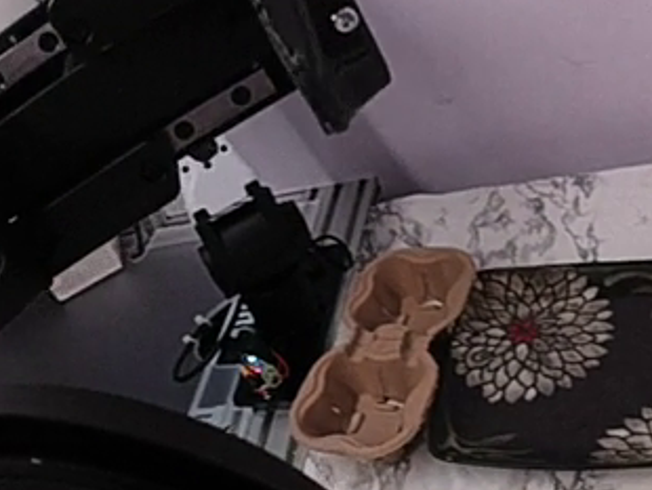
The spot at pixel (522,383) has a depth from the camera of 51.6 centimetres.
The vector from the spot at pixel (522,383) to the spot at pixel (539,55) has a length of 34.4 centimetres.
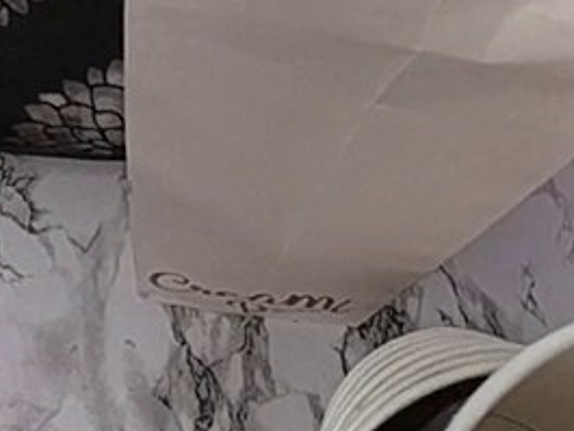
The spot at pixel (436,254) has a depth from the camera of 25.5 centimetres.
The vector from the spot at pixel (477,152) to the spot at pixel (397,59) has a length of 4.7 centimetres.
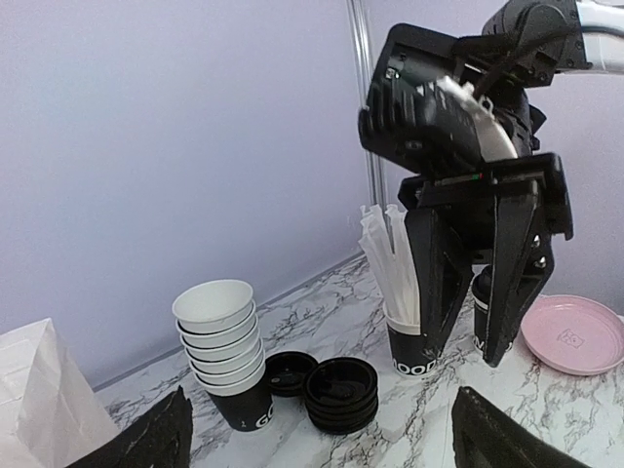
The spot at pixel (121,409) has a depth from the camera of 40.9 centimetres.
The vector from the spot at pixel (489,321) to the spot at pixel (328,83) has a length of 70.4 centimetres.
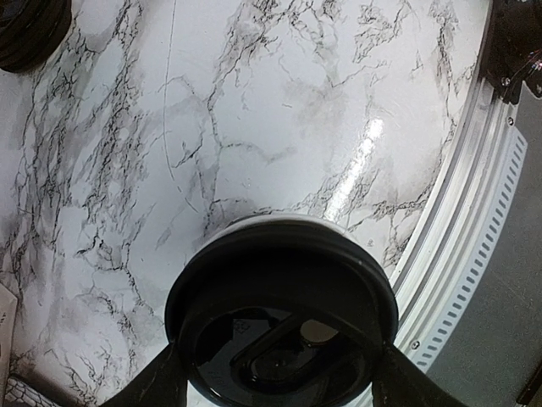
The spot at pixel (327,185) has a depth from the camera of 22.0 centimetres.
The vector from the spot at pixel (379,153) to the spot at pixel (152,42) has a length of 20.6 centimetres.
